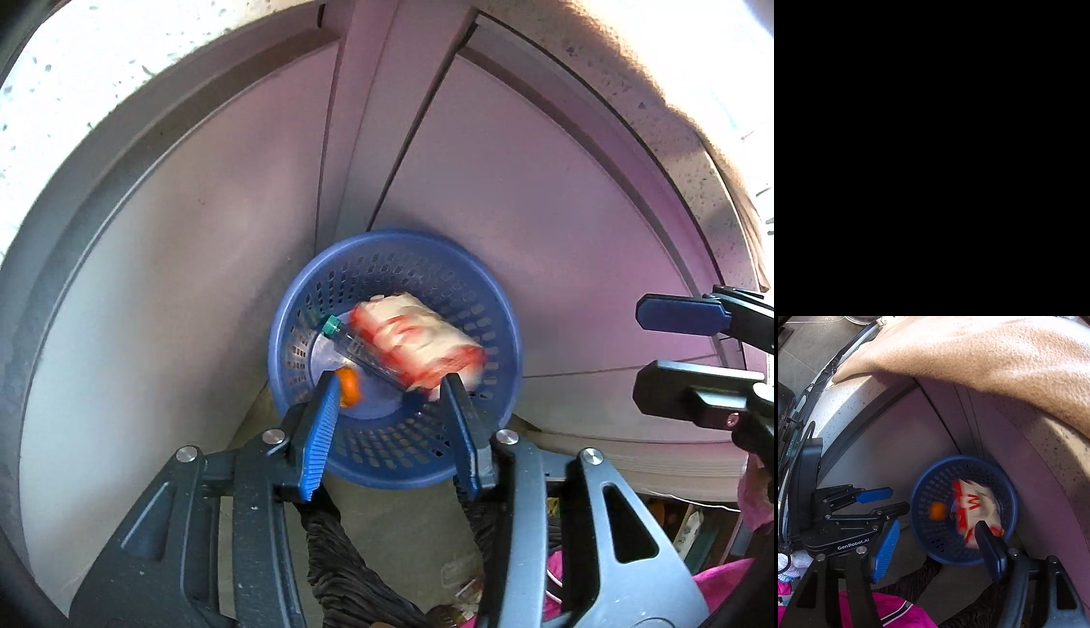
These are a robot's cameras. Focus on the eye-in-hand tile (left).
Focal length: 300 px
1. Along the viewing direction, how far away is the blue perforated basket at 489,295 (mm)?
About 311mm.
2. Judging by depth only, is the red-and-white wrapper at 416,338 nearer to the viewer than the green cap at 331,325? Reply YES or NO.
YES
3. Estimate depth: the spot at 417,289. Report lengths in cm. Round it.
About 37cm from the camera.
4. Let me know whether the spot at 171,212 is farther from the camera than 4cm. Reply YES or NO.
YES
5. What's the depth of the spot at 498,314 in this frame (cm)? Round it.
31cm, roughly.
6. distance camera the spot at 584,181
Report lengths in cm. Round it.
Looks like 16cm.
